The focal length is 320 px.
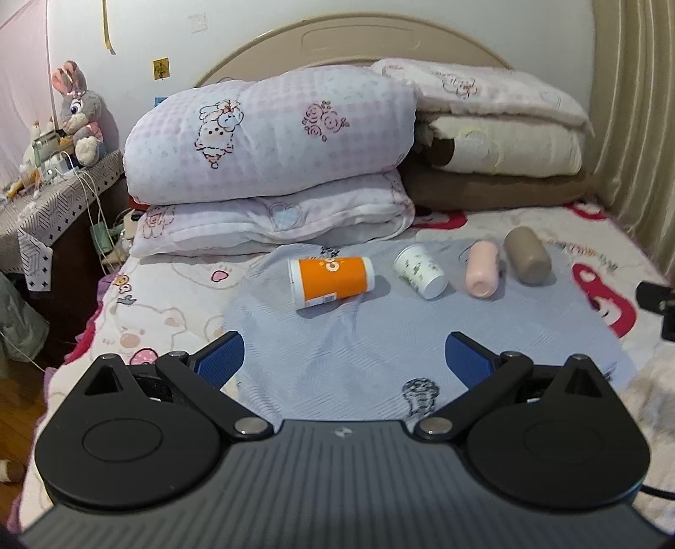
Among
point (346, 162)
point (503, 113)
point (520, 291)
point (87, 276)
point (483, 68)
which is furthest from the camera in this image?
point (87, 276)

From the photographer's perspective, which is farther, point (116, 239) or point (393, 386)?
point (116, 239)

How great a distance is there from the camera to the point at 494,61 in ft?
2.952

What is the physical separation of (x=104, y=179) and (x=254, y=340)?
1.140 metres

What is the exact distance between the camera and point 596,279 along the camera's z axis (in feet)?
1.823

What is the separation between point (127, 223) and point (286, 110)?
2.907 ft

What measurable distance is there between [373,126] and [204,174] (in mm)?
341

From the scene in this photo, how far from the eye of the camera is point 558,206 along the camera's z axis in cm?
78.2

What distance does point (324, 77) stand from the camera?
23.11 inches

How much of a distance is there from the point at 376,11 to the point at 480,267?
37.22 inches

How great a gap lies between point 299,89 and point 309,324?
0.450 meters

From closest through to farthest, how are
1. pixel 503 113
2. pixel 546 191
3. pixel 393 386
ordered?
pixel 393 386
pixel 503 113
pixel 546 191

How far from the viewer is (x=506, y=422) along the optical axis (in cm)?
5.6

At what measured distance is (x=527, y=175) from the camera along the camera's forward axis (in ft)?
2.451

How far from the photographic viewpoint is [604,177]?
40.06 inches

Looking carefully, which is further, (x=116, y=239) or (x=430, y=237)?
(x=116, y=239)

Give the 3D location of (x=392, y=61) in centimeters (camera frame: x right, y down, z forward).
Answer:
(15.4, -59.7, 80.2)

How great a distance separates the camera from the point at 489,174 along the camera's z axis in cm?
75.0

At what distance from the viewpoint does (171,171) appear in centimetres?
54.6

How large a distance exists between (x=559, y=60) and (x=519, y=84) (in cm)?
64.7

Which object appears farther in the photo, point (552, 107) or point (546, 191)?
point (546, 191)

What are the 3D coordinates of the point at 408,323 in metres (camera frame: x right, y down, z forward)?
(0.109, 0.102, 0.492)

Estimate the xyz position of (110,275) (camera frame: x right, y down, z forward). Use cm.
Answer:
(-58.4, 4.1, 64.2)
